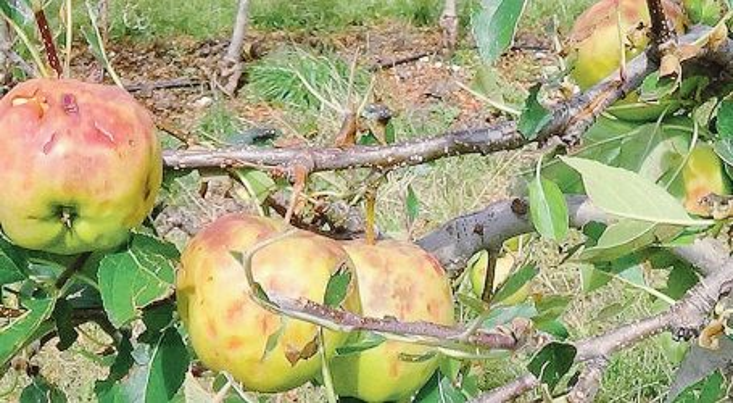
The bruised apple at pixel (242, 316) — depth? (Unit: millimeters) 768 millimeters
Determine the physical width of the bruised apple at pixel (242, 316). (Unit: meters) 0.075 meters
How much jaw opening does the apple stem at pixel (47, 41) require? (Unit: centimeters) 0.4 centimeters
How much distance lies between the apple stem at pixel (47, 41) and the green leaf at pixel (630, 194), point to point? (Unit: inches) 10.0 inches
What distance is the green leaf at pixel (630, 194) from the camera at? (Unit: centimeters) 80.9 centimeters
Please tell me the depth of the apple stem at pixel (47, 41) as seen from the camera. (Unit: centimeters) 76.5 centimeters
